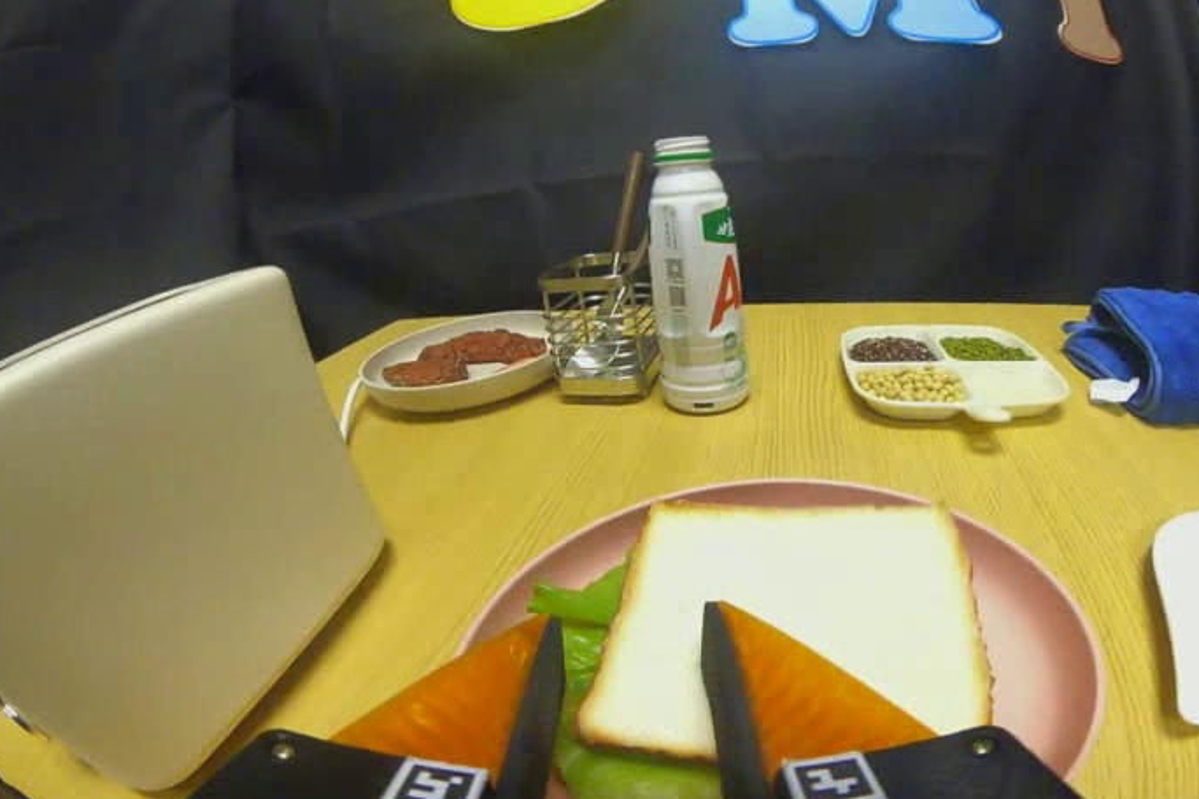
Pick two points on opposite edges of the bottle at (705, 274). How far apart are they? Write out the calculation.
Physical size ≈ 5.4 cm
Edge pixels: (652, 278), (740, 272)
Apparent size = √((740 - 652)² + (278 - 272)²) = 88 px
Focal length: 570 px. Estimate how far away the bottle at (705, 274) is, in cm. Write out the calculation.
Distance = focal length · physical size / apparent size = 570 · 5.4 / 88 = 35.0 cm
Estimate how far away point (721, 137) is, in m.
0.631
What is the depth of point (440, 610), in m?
0.226
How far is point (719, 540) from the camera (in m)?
0.186
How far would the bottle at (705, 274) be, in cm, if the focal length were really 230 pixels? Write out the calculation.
Distance = focal length · physical size / apparent size = 230 · 5.4 / 88 = 14.1 cm
